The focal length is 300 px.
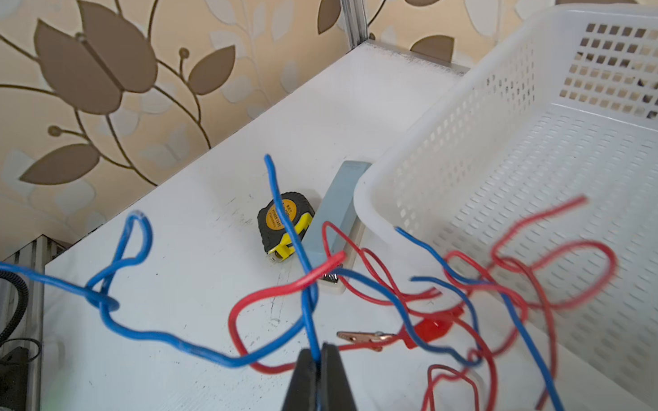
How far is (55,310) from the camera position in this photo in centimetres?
41.2

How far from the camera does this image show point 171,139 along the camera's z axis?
1.862ft

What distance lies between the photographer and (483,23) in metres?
0.455

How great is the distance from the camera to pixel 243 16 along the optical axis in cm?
53.3

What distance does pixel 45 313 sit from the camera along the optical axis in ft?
1.359

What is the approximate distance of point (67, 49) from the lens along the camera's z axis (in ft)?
1.357

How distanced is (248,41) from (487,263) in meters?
0.532

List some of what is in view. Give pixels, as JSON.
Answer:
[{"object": "red cables", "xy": [276, 287]}]

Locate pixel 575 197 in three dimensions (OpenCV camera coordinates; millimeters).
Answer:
(249, -8, 317)

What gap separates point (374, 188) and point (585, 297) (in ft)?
0.617

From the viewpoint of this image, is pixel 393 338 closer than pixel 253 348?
Yes

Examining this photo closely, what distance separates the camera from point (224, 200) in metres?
0.456

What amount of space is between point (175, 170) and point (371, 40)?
0.497 meters

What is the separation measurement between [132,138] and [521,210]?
601 millimetres

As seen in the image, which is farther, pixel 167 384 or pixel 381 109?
pixel 381 109

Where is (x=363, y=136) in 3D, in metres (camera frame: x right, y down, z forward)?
(0.052, -0.100, 0.462)

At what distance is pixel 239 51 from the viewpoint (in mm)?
559

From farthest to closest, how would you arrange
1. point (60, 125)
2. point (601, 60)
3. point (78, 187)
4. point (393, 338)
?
point (78, 187) > point (60, 125) > point (601, 60) > point (393, 338)
